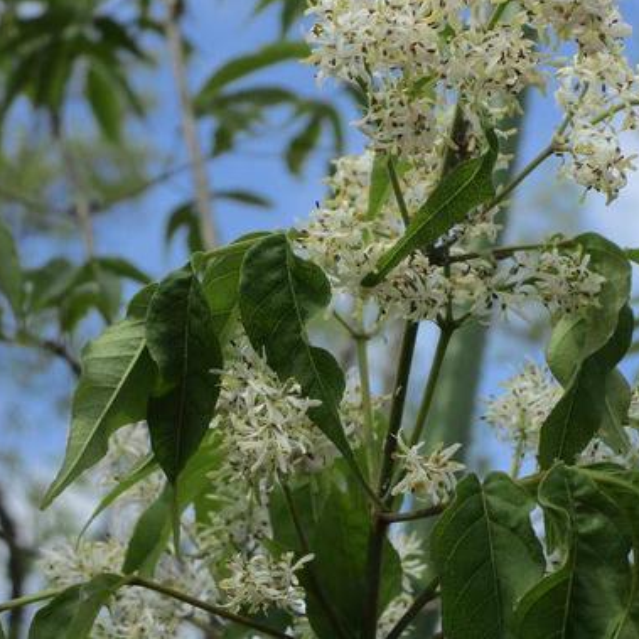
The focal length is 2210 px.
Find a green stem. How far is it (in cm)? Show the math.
Pixel: (432, 380)
Edges: (413, 444), (449, 322)
Apparent size = sqrt((449 - 413)^2 + (444 - 322)^2) = 127 px
Actual size ≈ 3.6 cm
Distance = focal length * actual size / apparent size = 2210 * 3.6 / 127 = 62.6 cm
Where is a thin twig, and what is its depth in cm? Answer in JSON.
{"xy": [181, 56], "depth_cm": 124.9}
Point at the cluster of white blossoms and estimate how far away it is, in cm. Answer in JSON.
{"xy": [467, 86], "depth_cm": 61.2}
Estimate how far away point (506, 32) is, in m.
0.611
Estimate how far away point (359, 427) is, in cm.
66.7
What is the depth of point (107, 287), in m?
0.960
